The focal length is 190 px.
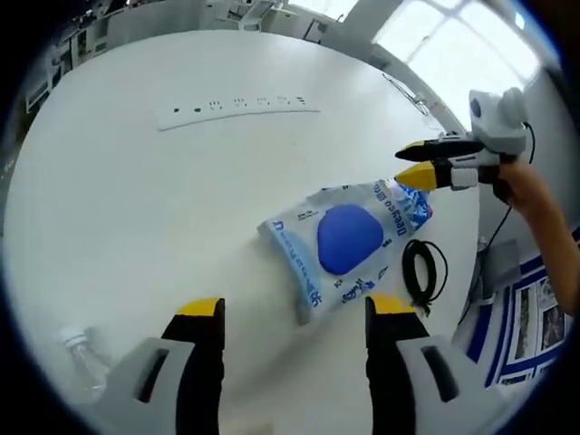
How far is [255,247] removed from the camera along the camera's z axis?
18.4 centimetres

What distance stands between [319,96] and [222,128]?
0.832 ft

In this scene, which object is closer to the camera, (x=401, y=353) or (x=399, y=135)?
(x=401, y=353)

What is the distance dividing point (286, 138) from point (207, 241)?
0.184 m

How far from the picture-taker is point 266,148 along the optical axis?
242 millimetres

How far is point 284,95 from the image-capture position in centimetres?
31.6

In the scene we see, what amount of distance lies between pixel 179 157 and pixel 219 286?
0.501ft

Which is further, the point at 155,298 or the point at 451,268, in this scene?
the point at 451,268

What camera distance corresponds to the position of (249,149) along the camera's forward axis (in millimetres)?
230

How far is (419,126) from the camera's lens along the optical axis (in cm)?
66.1

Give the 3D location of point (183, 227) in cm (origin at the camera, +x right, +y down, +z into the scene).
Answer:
(-10.8, 1.1, 16.3)

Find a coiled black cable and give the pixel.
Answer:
(423,274)

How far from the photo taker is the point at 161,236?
150 millimetres

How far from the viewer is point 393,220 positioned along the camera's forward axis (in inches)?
10.20

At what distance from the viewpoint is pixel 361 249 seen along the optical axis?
22.0 cm

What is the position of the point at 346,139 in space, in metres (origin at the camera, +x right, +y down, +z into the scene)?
(0.096, -0.142, 0.327)

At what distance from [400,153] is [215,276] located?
0.899ft

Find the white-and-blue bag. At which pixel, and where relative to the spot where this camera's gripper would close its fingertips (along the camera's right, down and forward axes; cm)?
[349,240], offset (6.6, -2.1, 9.3)

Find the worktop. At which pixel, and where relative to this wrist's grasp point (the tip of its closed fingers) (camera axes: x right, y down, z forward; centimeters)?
(136, 208), offset (-16.1, -5.7, 2.2)

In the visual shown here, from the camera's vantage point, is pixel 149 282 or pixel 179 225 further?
pixel 179 225
